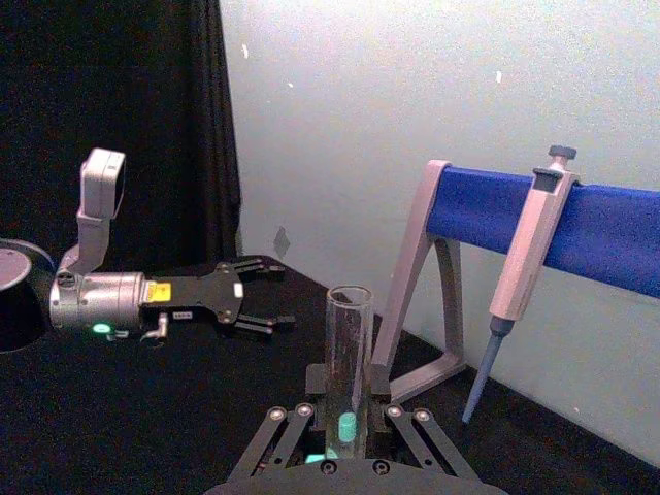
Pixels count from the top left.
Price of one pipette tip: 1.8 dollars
### From where this photo was taken, how far away is the spot at pixel [488, 202]? No need to be exact. Use a full sentence.
The z-distance from the camera to the spot at pixel [488, 202] is 366 mm.

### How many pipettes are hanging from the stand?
There is one pipette hanging from the stand.

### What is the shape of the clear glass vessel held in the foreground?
The clear glass vessel is cylindrical.

### Is the distance from the camera to the spot at pixel [585, 477] smaller than the distance from the camera to the tube at [349, 357]?
no

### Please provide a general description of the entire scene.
A robotic arm with a black gripper extends from the left over a dark surface, while another gripper in the foreground holds a clear glass vessel. On the right, a pipette hangs from a stand with a blue crossbar. A pale wall and a black curtain form the background.

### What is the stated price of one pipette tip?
1.8 dollars

